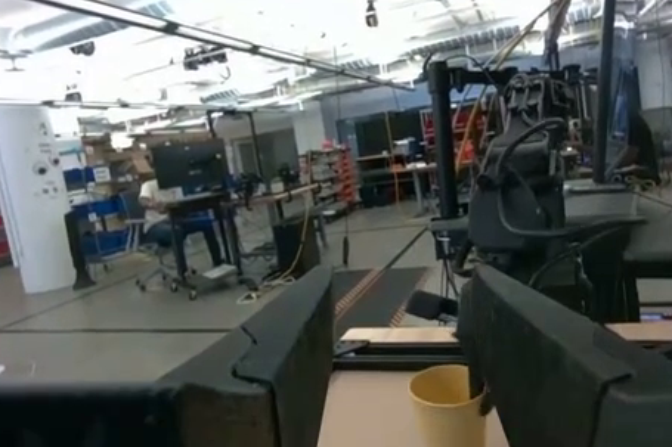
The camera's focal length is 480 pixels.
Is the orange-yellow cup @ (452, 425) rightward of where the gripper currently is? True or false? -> true
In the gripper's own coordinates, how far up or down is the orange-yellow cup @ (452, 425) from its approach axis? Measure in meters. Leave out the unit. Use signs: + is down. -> 0.305
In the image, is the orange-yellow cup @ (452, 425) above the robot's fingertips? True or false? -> false
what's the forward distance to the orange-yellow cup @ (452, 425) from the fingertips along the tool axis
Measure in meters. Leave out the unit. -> 0.263
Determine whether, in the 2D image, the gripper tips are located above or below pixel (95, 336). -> above
